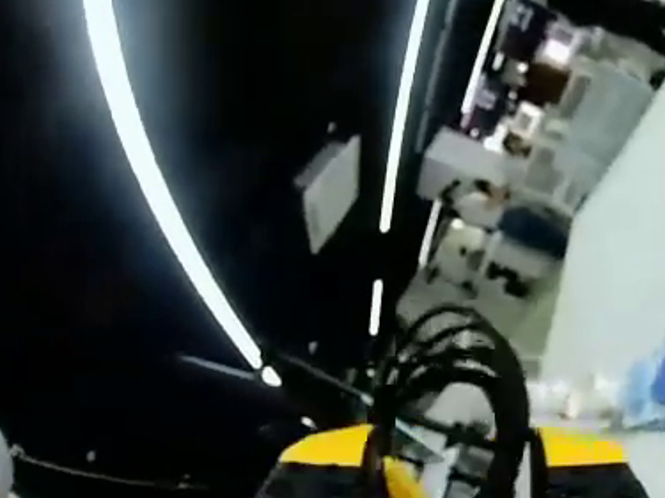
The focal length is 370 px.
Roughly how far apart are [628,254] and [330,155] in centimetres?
314.9

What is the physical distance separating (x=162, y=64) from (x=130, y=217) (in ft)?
3.126

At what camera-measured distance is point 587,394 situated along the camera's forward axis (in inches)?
14.64

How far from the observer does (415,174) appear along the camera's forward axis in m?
5.166

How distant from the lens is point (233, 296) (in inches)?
133.26

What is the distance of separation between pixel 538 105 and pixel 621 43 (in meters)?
1.153

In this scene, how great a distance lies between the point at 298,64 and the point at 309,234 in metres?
1.624

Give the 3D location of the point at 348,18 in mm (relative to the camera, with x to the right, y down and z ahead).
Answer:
(6, -1965, 2807)

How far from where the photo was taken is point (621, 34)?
165.5cm

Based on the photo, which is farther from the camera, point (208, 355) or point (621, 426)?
point (208, 355)

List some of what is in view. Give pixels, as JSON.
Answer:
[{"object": "looped black cable", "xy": [451, 378]}]

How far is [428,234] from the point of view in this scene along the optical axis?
526.6cm

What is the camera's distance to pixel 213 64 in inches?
83.75

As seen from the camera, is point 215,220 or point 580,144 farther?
point 215,220

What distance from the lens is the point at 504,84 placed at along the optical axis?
127.34 inches

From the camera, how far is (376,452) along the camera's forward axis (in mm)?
89

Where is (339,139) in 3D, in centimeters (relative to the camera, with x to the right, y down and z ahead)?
(3.6, -109.0, 365.8)

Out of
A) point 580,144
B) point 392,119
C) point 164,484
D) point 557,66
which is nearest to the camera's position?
point 580,144
